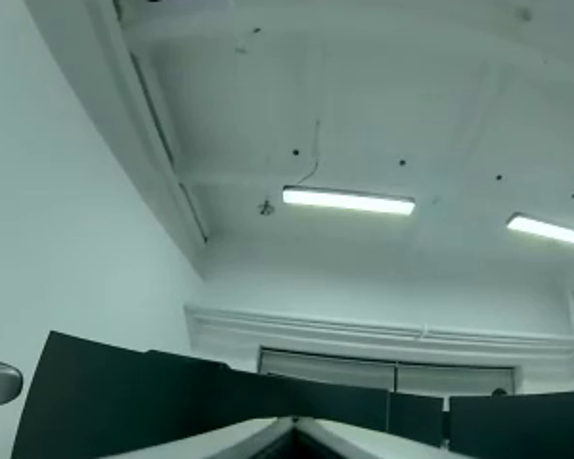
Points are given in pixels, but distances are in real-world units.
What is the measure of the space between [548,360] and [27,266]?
5446 millimetres

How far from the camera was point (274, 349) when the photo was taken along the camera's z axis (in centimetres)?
344.7

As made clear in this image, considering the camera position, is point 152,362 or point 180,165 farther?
point 180,165

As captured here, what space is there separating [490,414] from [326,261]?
313.5cm

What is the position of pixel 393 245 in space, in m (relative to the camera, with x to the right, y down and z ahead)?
(1.418, 0.195, 3.730)

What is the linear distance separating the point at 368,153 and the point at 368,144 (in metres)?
0.110

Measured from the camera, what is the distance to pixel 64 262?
4.755 ft

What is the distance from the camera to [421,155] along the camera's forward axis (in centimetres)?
273.5

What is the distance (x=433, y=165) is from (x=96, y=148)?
2.926 metres

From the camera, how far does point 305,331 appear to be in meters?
3.198

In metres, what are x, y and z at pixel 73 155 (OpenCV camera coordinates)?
(-1.272, -0.480, 1.533)

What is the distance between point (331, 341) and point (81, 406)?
313.0 centimetres

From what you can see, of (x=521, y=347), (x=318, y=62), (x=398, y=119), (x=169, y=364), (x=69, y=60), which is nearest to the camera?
(x=169, y=364)

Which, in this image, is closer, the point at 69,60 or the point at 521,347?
the point at 69,60

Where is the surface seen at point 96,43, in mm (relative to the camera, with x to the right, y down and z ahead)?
(-1413, -1450, 1830)

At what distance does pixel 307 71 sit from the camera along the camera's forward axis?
233.1 cm

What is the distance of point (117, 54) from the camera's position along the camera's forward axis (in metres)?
1.972

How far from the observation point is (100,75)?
1.930 m

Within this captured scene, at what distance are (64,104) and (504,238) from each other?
4.534m

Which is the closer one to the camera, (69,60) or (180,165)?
(69,60)

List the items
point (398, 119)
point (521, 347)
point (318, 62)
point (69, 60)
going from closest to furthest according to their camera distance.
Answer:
point (69, 60) → point (318, 62) → point (398, 119) → point (521, 347)

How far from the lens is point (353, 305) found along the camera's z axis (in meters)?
3.345

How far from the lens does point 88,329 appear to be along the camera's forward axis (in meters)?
1.612
